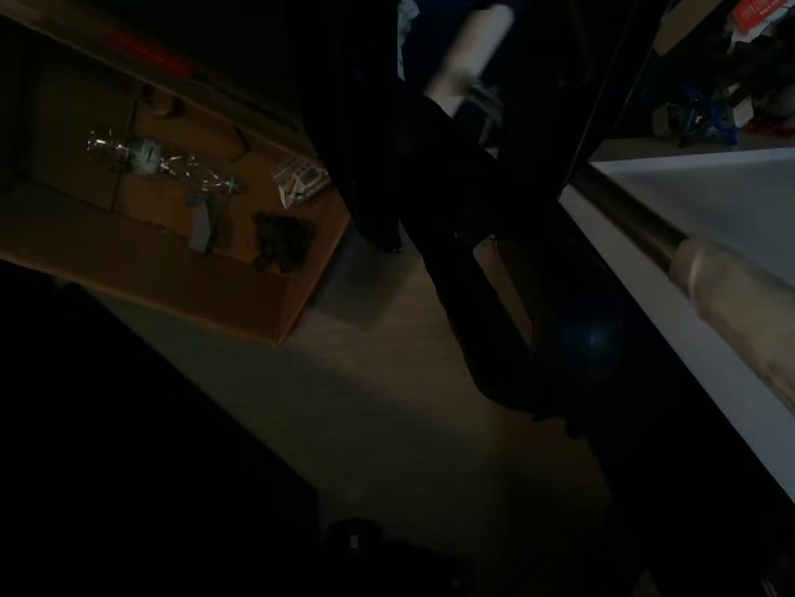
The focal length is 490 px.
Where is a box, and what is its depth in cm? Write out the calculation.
Location: (101, 229)
Edges: (97, 287), (175, 118)
Span in pixels = √((175 − 97)² + (287 − 118)²) = 186 px
Real span ≈ 24.1 cm
Distance from the camera = focal length × real span / span in pixels = 490 × 24.1 / 186 = 63.5 cm
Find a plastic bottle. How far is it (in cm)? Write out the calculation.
Location: (142, 156)
Edges: (161, 178), (169, 145)
Span in pixels = √((169 − 161)² + (178 − 145)²) = 34 px
Real span ≈ 4.5 cm
Distance from the camera = focal length × real span / span in pixels = 490 × 4.5 / 34 = 64.9 cm
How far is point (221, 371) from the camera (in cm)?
90.5
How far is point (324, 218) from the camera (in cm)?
69.6
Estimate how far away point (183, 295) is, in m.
0.665
